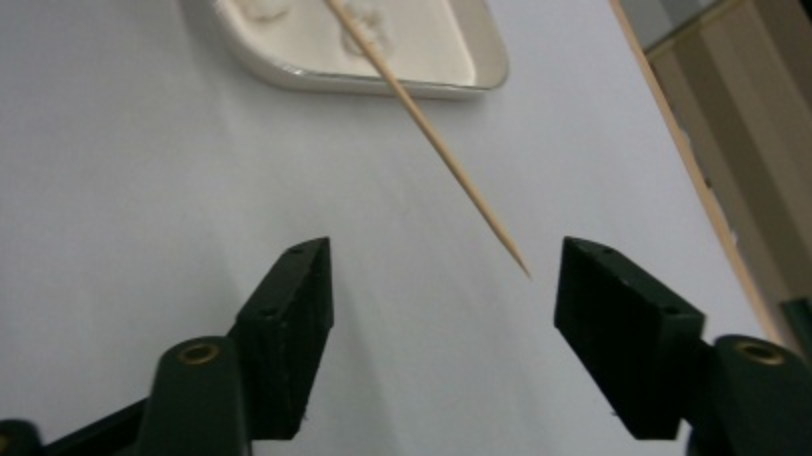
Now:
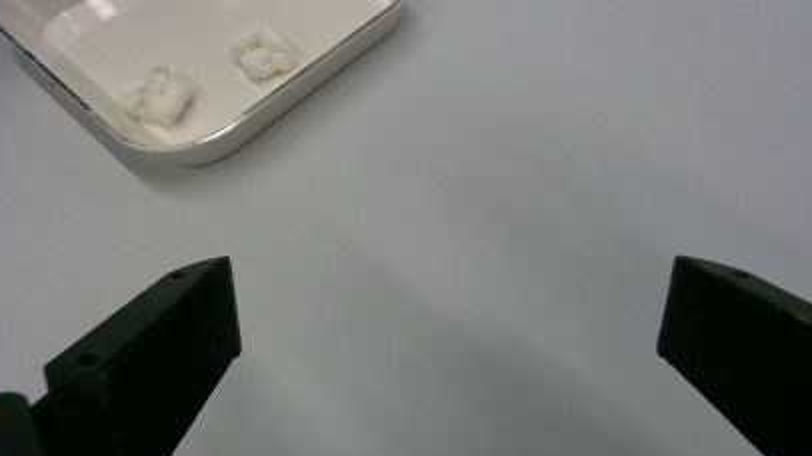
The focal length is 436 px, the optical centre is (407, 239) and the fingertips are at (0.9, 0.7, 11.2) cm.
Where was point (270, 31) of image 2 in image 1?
[390, 26]
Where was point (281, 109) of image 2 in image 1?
[350, 90]
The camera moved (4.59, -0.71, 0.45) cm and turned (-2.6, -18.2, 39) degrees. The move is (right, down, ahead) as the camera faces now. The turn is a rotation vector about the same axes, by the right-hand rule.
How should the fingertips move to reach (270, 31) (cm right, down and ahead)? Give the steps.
Match in image 1: (390, 26)
Lens distortion: small
Corrected for the turn = (390, 26) rotated by (2.6, 18.2, -39) degrees = (381, 19)
Shift in x = 381 - 270 = 111 px
Pixels from centre = 381 - 407 = -26 px
Depth = (focal length * move right - pixels from centre * move ahead) / shift = (436 * 4.59 - (-26) * 0.45) / 111 = (2001.24 - (-11.7)) / 111 = 2012.94 / 111 = 18.1 cm
Right of the camera = (x - centre x) * depth / focal length = (270 - 407) * 18.1 / 436 = -5.7 cm
Down from the camera = (y - centre y) * depth / focal length = (31 - 239) * 18.1 / 436 = -8.6 cm
From the fingertips = (right, down, depth) - fingertips = (-5.7, -8.6, 18.1) - (0.9, 0.7, 11.2) = (-6.6, -9.3, 6.9) cm
Between the fingers? no
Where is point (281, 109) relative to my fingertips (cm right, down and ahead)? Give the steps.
Match in image 1: (350, 90)
Lens distortion: small
Corrected for the turn = (350, 90) rotated by (2.6, 18.2, -39) degrees = (392, 97)
Shift in x = 392 - 281 = 111 px
Pixels from centre = 392 - 407 = -15 px
Depth = (focal length * move right - pixels from centre * move ahead) / shift = (436 * 4.59 - (-15) * 0.45) / 111 = (2001.24 - (-6.75)) / 111 = 2007.99 / 111 = 18.1 cm
Right of the camera = (x - centre x) * depth / focal length = (281 - 407) * 18.1 / 436 = -5.2 cm
Down from the camera = (y - centre y) * depth / focal length = (109 - 239) * 18.1 / 436 = -5.4 cm
From the fingertips = (right, down, depth) - fingertips = (-5.2, -5.4, 18.1) - (0.9, 0.7, 11.2) = (-6.1, -6.1, 6.9) cm
Between the fingers? no
